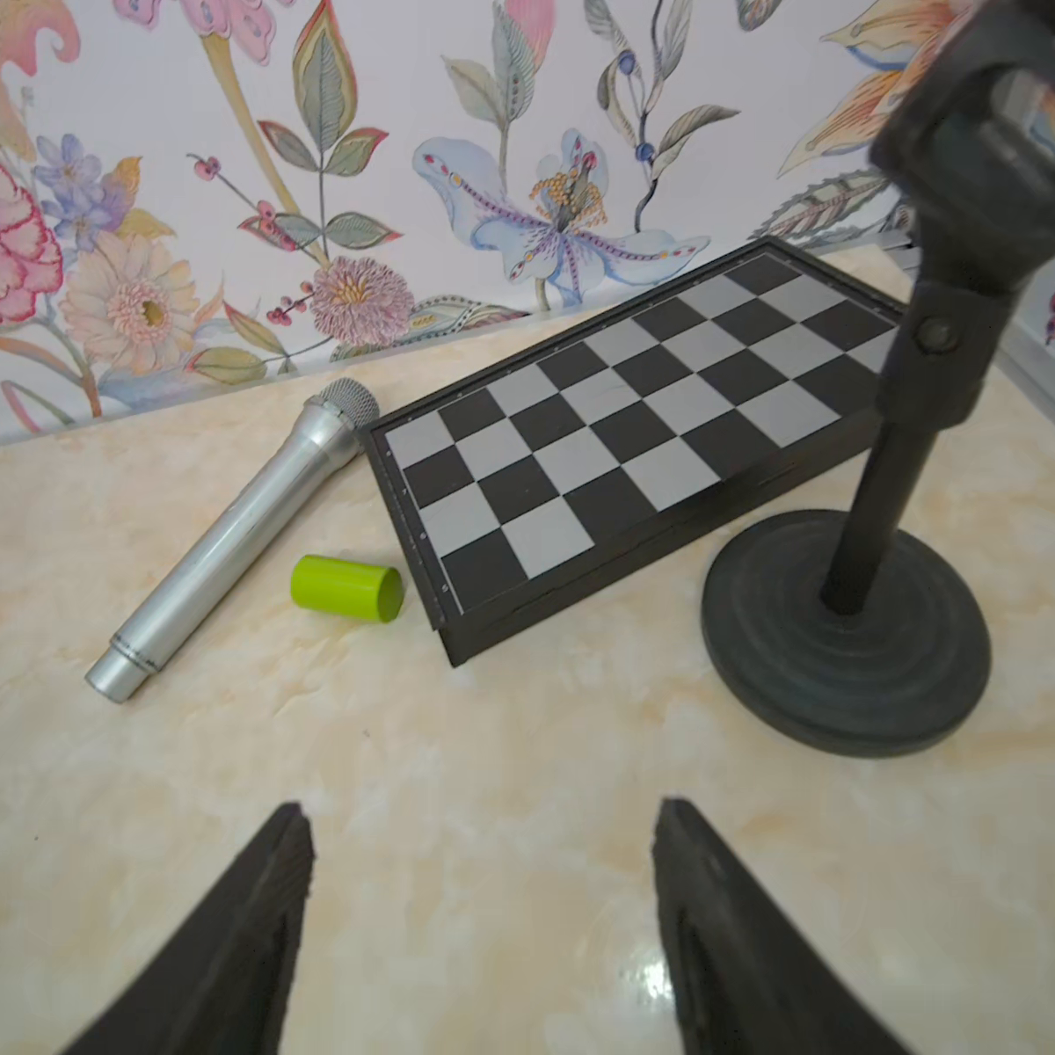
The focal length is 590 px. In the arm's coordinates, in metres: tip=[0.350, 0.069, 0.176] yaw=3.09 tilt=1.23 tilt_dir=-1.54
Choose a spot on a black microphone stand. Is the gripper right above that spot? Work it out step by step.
Black microphone stand: pixel (886, 474)
Going straight down, the gripper lands at: (590, 990)
Offset right in the picture: about 0.126 m
Offset up in the picture: about 0.120 m
Picture right, in the arm's axes = (cos(yaw), sin(yaw)) = (cos(3.09), sin(3.09)) = (-0.999, 0.052)
Picture up, in the arm's axes = (-sin(yaw), cos(yaw)) = (-0.052, -0.999)
Move = offset right * picture right + offset up * picture up = 0.126 * (-0.999, 0.052) + 0.120 * (-0.052, -0.999) = (-0.132, -0.113) m
Target = tip + move = (0.350, 0.069) + (-0.132, -0.113) = (0.218, -0.044) m
Length of the move = sqrt((-0.132)^2 + (-0.113)^2) = 0.174 m
Lined up (within 0.02 m)? 0.174 >= 0.02, so no
